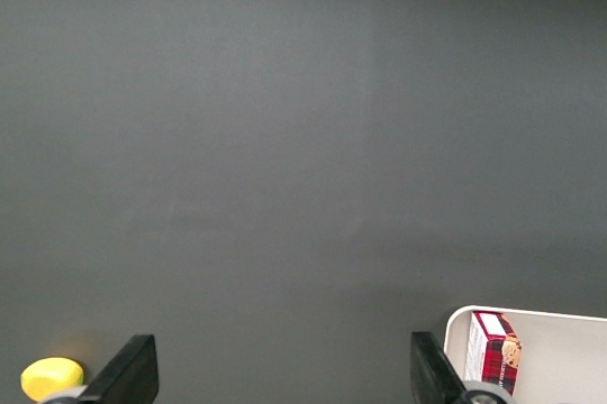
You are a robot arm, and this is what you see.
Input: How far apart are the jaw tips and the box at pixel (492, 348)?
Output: about 42.9 centimetres
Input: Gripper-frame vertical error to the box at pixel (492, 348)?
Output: 18.2 centimetres down
